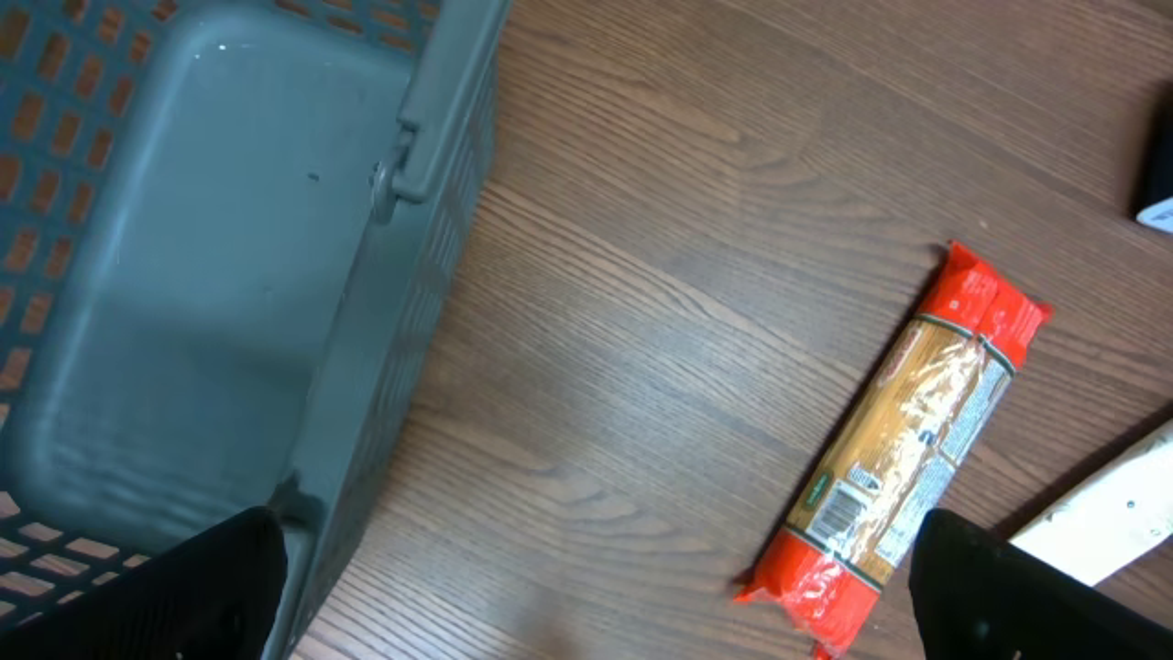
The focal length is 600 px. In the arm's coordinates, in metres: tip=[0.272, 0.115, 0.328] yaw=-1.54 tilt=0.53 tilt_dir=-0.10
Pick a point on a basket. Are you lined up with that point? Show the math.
Basket: pixel (246, 138)
Where the gripper would land: (551, 410)
Gap right in the picture ≈ -0.216 m
Gap up in the picture ≈ 0.189 m
Picture right, in the arm's axes = (cos(yaw), sin(yaw)) = (cos(-1.54), sin(-1.54)) = (0.031, -1.000)
Picture up, in the arm's axes = (-sin(yaw), cos(yaw)) = (1.000, 0.031)
Move = gap right × picture right + gap up × picture up = -0.216 × (0.031, -1.000) + 0.189 × (1.000, 0.031) = (0.182, 0.222) m
New position = tip + move = (0.272, 0.115) + (0.182, 0.222) = (0.454, 0.337) m
Distance to move = √(0.182² + 0.222²) = 0.287 m
Lined up (within 0.02 m)? 0.287 ≥ 0.02, so no
